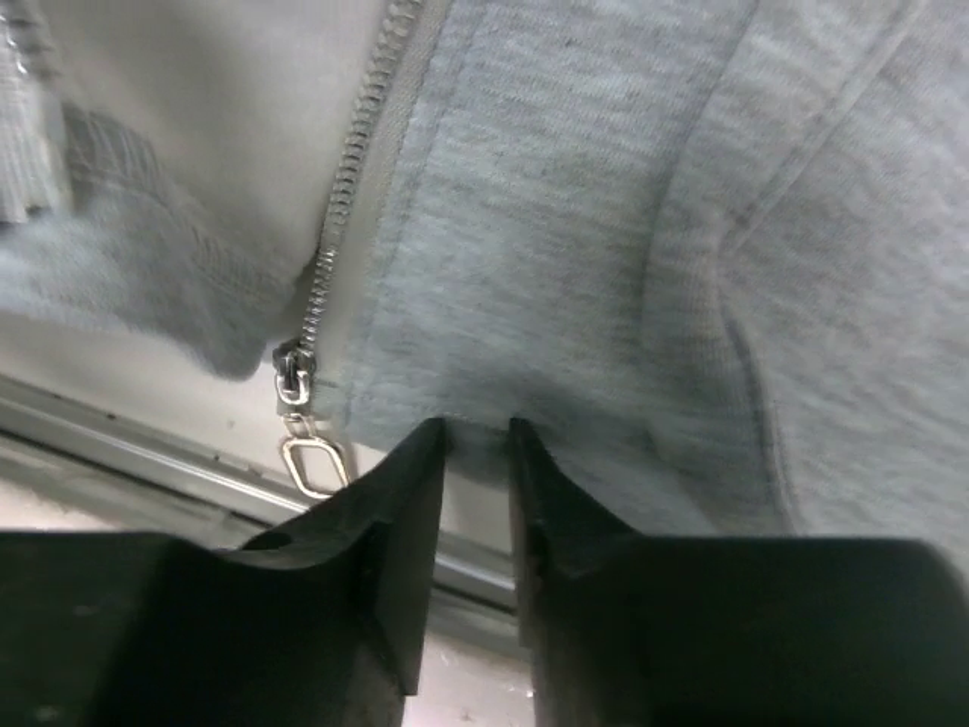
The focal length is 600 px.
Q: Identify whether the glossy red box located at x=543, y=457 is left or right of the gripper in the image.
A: no glossy red box in this image
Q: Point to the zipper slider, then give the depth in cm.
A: x=292, y=376, 13.3 centimeters
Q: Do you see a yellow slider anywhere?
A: no
